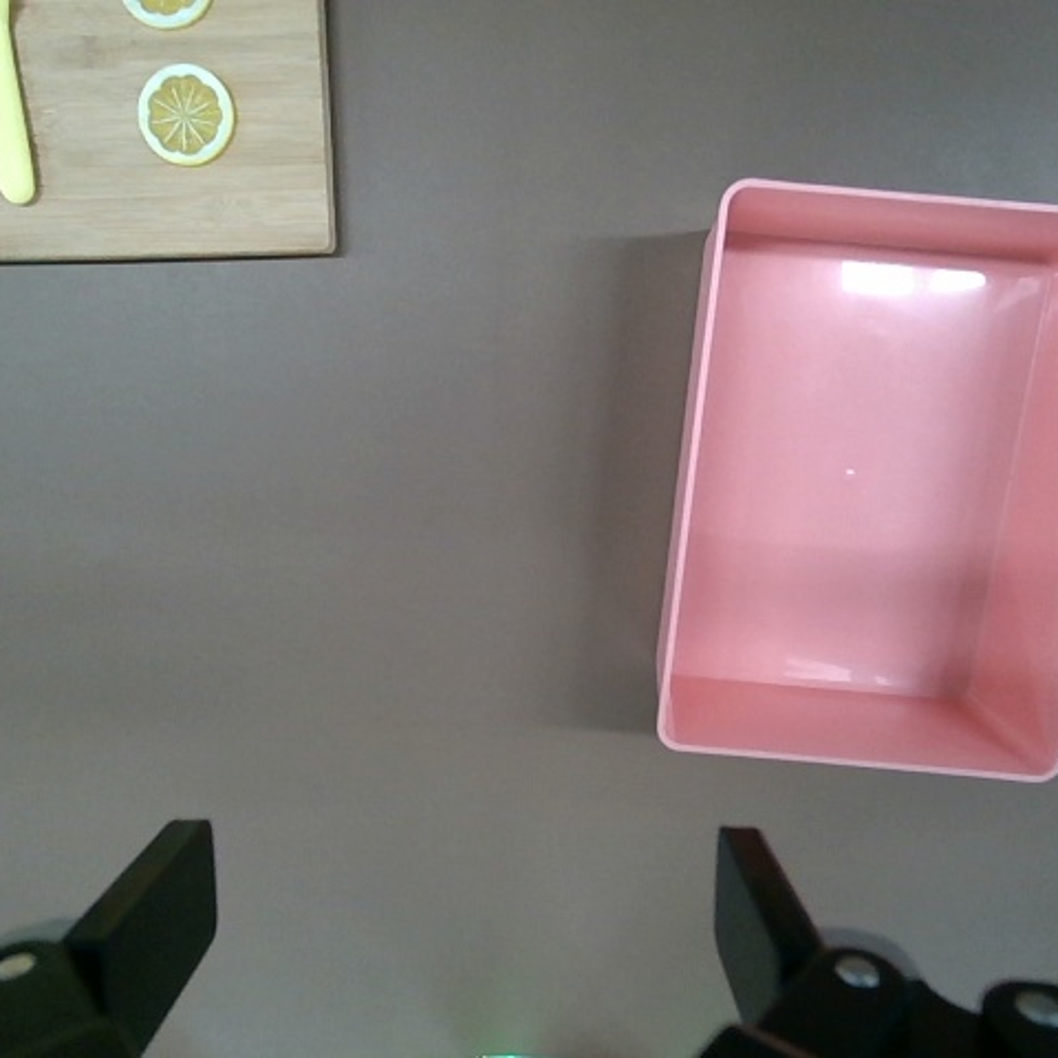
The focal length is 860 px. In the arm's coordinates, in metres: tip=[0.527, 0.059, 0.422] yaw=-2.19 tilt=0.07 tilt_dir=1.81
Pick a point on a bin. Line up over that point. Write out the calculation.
Bin: pixel (878, 739)
Going straight down, the gripper lands at: (538, 513)
Offset right in the picture ≈ 0.211 m
Offset up in the picture ≈ -0.134 m
Picture right, in the arm's axes = (cos(yaw), sin(yaw)) = (cos(-2.19), sin(-2.19)) = (-0.580, -0.814)
Picture up, in the arm's axes = (-sin(yaw), cos(yaw)) = (0.814, -0.580)
Move = offset right × picture right + offset up × picture up = 0.211 × (-0.580, -0.814) + (-0.134) × (0.814, -0.580) = (-0.231, -0.094) m
New position = tip + move = (0.527, 0.059) + (-0.231, -0.094) = (0.296, -0.035) m
Distance to move = √((-0.231)² + (-0.094)²) = 0.249 m
Already lined up (within 0.02 m)? 0.249 ≥ 0.02, so no
